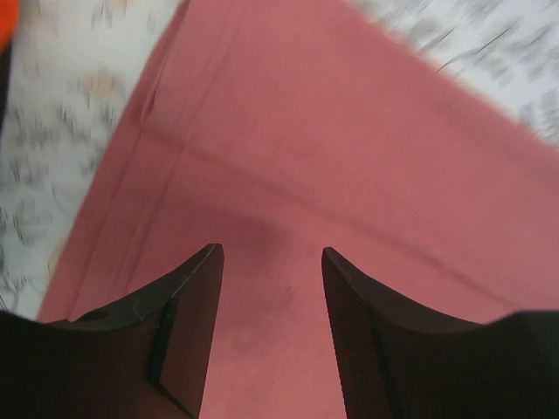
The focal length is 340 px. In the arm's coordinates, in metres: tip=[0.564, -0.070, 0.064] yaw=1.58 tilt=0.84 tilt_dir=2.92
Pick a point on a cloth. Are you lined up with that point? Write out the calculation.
Cloth: at (257, 144)
Where the gripper would land if lowered straight down: (256, 244)
Gap right in the picture ≈ 0.000 m
Gap up in the picture ≈ 0.051 m
Picture right, in the arm's axes = (cos(yaw), sin(yaw)) = (cos(1.58), sin(1.58)) = (-0.009, 1.000)
Picture up, in the arm's axes = (-sin(yaw), cos(yaw)) = (-1.000, -0.009)
Move = gap right · picture right + gap up · picture up = 0.000 · (-0.009, 1.000) + 0.051 · (-1.000, -0.009) = (-0.051, 0.000) m
Goal = tip + move = (0.564, -0.070) + (-0.051, 0.000) = (0.513, -0.070) m
Length of the move = √((-0.051)² + 0.000²) = 0.051 m
Lined up (within 0.02 m)? 0.051 ≥ 0.02, so no
